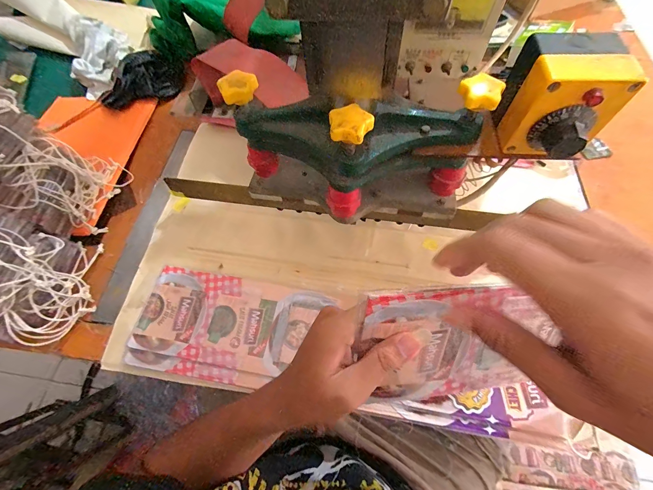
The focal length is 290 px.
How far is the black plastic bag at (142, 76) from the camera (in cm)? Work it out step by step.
Endpoints: (100, 96), (185, 79)
Real size ≈ 18.7 cm
Apparent size = √((185 − 100)² + (96 − 79)²) = 87 px
Depth = focal length × real size / apparent size = 290 × 18.7 / 87 = 62.3 cm
